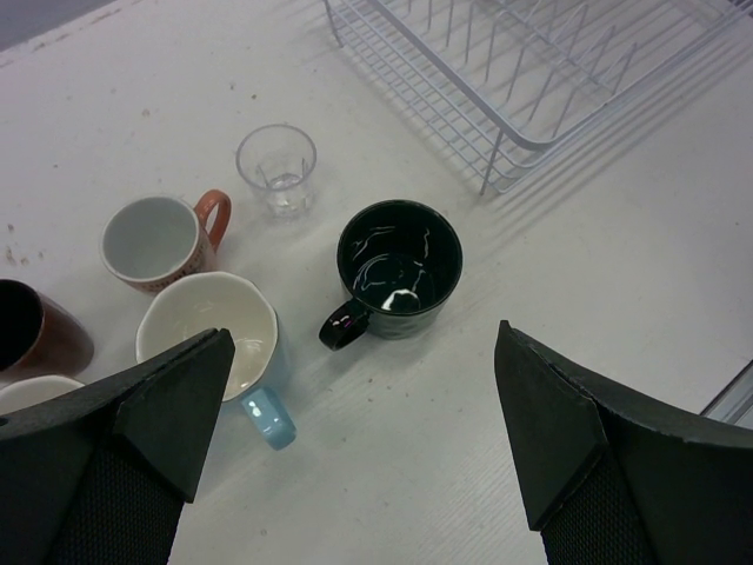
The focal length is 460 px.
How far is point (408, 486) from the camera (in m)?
0.349
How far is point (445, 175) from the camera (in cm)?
44.4
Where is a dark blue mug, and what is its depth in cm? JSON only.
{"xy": [398, 250], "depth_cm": 39.3}
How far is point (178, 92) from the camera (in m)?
0.466
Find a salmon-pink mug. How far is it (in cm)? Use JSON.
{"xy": [158, 241], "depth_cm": 33.6}
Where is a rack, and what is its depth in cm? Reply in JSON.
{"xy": [506, 79], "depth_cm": 48.5}
